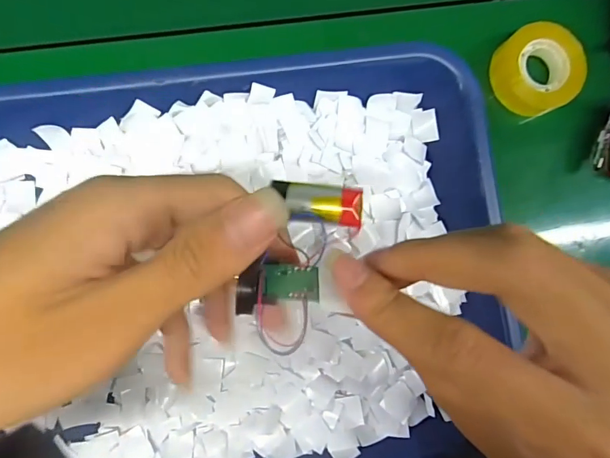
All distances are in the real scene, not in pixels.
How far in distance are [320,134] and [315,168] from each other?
23 mm

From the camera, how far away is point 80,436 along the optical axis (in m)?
0.25

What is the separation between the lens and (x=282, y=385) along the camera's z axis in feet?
0.81

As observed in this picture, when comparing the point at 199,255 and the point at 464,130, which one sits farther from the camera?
the point at 464,130

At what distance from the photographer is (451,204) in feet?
0.90

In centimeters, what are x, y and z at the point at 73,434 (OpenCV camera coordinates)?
(-13.7, 12.2, 25.0)

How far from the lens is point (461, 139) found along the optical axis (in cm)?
26.3

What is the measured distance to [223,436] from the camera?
0.25m

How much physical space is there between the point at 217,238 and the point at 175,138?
14.8cm

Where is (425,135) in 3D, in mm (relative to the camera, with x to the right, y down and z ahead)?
(79, -62, 277)

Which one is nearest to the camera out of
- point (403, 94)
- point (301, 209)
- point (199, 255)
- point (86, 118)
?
point (199, 255)

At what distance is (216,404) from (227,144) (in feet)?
0.50

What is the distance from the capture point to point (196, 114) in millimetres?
246

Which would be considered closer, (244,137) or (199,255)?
(199,255)

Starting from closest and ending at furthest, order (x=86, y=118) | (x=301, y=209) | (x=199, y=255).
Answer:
(x=199, y=255)
(x=301, y=209)
(x=86, y=118)

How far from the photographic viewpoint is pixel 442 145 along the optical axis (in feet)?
0.89

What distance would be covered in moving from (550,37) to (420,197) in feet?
0.46

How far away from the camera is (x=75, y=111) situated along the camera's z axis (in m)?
0.24

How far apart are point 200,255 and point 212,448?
6.79 inches

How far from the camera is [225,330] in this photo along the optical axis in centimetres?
18.0

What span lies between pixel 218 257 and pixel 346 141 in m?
0.17

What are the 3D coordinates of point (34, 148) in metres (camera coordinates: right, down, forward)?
(-0.161, -0.048, 0.252)
